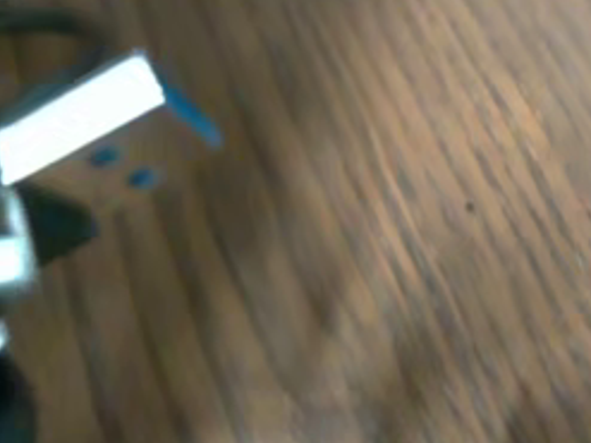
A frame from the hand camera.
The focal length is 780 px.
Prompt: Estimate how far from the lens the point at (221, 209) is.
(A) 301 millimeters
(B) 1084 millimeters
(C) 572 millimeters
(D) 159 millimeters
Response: (D)

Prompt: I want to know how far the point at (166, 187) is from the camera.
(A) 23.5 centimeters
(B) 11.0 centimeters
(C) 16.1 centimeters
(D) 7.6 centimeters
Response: (C)

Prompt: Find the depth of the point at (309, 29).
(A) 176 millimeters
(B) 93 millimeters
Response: (A)

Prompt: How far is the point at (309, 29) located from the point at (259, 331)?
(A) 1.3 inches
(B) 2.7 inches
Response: (B)

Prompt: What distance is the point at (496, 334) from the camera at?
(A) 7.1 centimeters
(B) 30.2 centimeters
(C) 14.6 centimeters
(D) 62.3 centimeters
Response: (C)

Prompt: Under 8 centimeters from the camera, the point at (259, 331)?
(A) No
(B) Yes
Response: (A)

